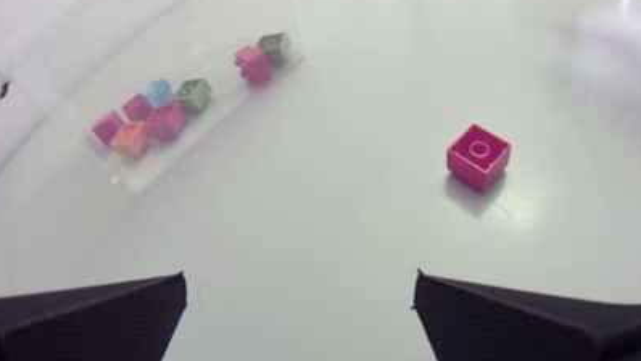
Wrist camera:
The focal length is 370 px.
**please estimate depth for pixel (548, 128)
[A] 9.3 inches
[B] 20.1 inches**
A

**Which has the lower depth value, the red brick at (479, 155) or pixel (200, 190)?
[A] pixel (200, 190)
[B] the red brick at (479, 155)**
B

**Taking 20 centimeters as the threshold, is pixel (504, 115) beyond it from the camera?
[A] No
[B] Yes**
B

